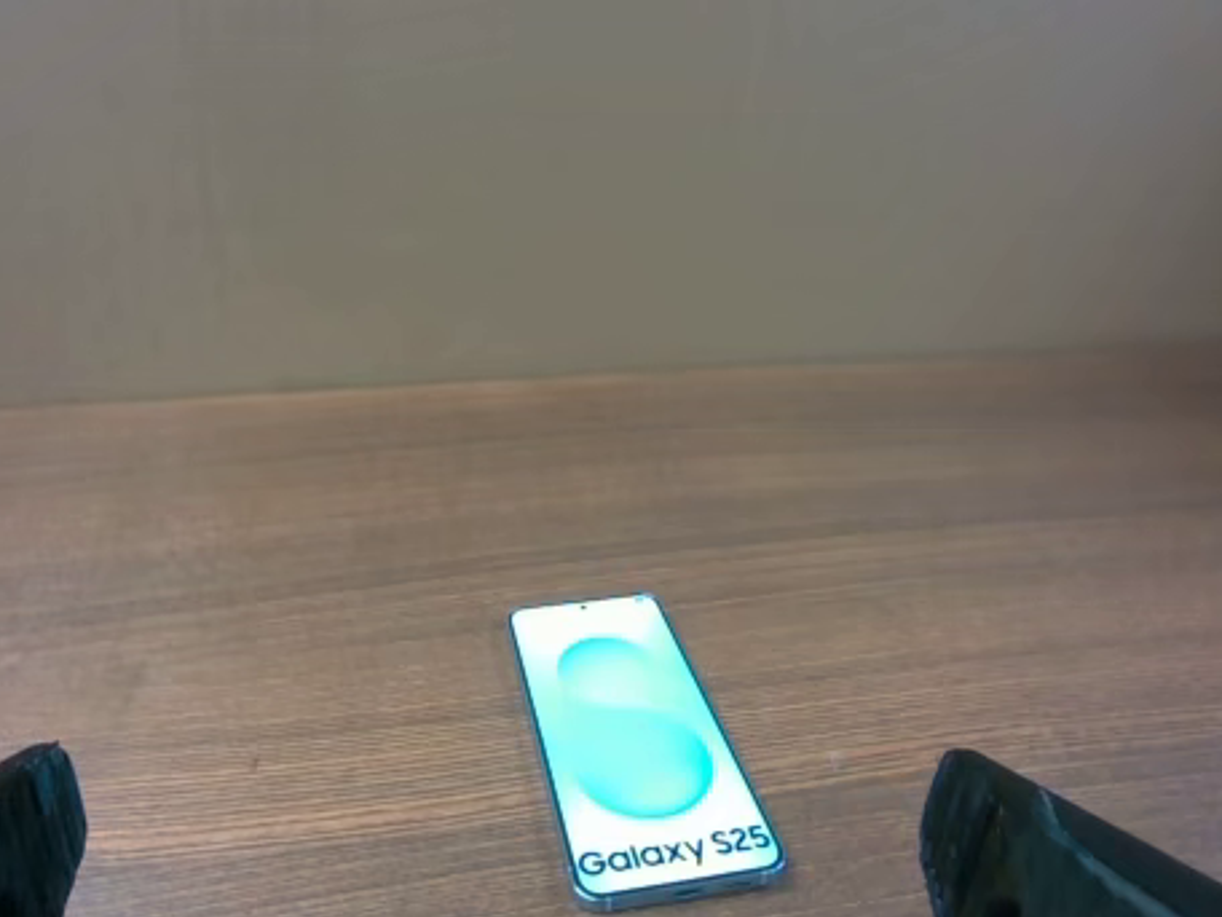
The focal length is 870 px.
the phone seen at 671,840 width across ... 6.9 cm.
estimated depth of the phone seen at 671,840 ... 28.6 cm.
